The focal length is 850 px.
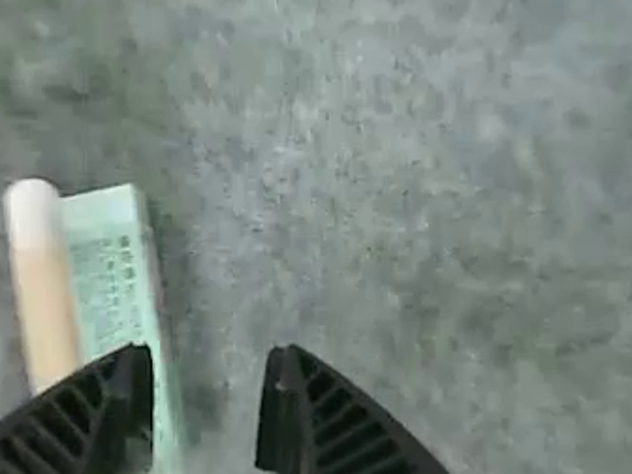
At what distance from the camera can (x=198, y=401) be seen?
0.180m

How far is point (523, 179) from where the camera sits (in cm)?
18.8

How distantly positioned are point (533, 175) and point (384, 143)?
3.2 centimetres

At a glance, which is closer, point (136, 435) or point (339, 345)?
point (136, 435)

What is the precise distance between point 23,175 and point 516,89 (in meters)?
0.112

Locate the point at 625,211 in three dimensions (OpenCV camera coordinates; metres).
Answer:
(0.065, -0.005, 0.187)

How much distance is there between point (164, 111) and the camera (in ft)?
0.627

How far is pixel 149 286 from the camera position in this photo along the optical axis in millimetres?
176

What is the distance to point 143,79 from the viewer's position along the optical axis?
19.2 centimetres

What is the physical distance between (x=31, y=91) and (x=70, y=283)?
49 millimetres

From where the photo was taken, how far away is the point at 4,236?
186 millimetres

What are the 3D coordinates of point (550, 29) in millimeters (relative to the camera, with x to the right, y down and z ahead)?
(51, -46, 194)

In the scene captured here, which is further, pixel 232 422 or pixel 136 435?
pixel 232 422

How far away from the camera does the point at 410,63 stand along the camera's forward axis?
0.633 ft

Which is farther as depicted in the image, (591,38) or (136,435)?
(591,38)

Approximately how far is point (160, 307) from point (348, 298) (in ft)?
0.133

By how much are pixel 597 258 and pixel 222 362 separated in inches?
3.21

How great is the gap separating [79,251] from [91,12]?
0.193 ft

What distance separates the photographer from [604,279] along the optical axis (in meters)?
0.185

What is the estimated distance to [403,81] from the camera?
7.57 inches

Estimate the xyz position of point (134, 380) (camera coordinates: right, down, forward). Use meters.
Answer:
(-0.027, 0.022, 0.126)
